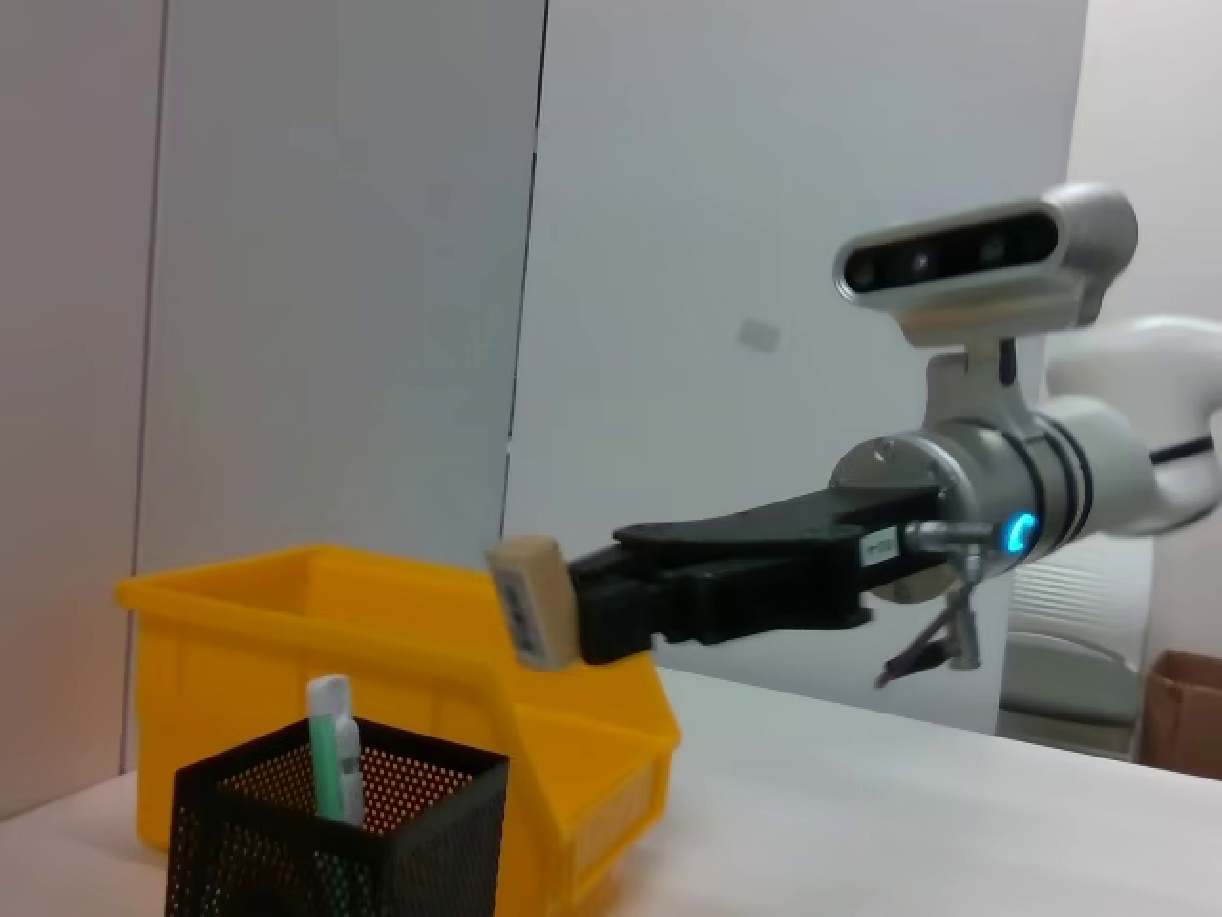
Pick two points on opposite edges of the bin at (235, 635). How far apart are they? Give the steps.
Real size ≈ 23.5 cm
Opposite edges: (135, 673), (667, 779)
Size in pixels = sqrt((667 - 135)^2 + (779 - 673)^2) = 542 px
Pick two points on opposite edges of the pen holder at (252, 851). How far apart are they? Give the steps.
Real size ≈ 9.2 cm
Opposite edges: (174, 818), (501, 818)
Size in pixels = 501 - 174 = 327 px
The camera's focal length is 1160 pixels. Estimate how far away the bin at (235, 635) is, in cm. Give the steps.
Depth = focal length * real size / size in pixels = 1160 * 23.5 / 542 = 50.3 cm
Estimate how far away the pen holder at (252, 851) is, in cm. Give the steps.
Depth = focal length * real size / size in pixels = 1160 * 9.2 / 327 = 32.6 cm
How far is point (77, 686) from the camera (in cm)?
55.6
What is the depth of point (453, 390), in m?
0.859
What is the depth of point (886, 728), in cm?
77.6
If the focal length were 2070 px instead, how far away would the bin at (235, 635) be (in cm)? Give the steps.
Depth = focal length * real size / size in pixels = 2070 * 23.5 / 542 = 89.8 cm
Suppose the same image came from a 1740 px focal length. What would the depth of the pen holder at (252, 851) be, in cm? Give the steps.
Depth = focal length * real size / size in pixels = 1740 * 9.2 / 327 = 49.0 cm
